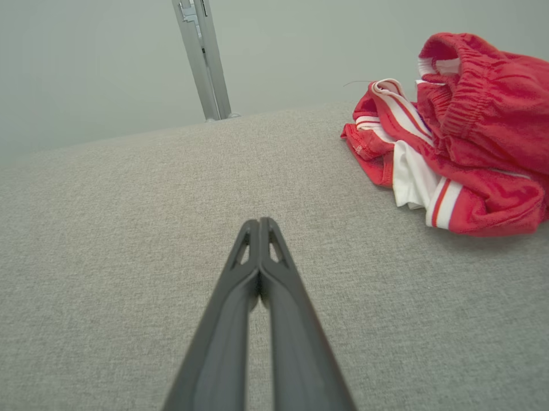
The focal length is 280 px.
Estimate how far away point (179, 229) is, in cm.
23.3
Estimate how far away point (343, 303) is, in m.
0.169
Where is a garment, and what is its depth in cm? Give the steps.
Position in the image: (478, 137)
Edges: (505, 171), (545, 61)
Apparent span = √((545 - 505)² + (171 - 61)²) = 117 px
Actual span ≈ 6.9 cm
Depth = focal length × actual span / apparent span = 280 × 6.9 / 117 = 16.5 cm
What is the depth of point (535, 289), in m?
0.157
